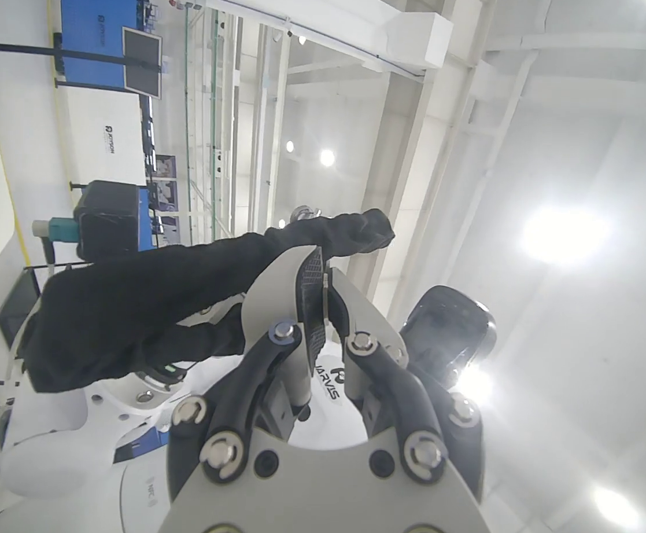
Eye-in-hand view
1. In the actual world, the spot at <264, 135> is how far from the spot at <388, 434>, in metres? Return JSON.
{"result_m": 6.03}
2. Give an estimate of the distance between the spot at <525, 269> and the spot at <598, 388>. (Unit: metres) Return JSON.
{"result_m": 1.52}
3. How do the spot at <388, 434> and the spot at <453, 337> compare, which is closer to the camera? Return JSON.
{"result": "spot at <388, 434>"}
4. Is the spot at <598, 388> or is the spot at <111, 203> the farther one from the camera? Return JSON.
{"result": "spot at <598, 388>"}
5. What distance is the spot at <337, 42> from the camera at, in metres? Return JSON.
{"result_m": 3.80}
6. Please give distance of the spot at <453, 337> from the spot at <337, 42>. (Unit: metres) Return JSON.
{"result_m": 4.66}
